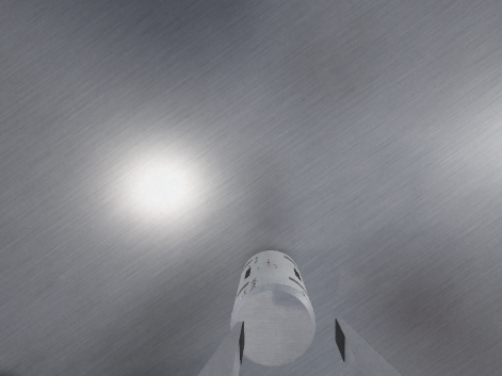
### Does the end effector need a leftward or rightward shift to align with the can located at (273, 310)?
Left.

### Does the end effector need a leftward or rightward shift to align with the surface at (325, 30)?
Right.

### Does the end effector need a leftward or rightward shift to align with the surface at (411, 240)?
Right.

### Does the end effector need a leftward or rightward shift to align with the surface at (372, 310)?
Right.

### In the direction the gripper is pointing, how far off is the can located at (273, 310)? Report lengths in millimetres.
51 millimetres.

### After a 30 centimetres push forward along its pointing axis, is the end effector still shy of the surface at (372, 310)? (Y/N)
N.

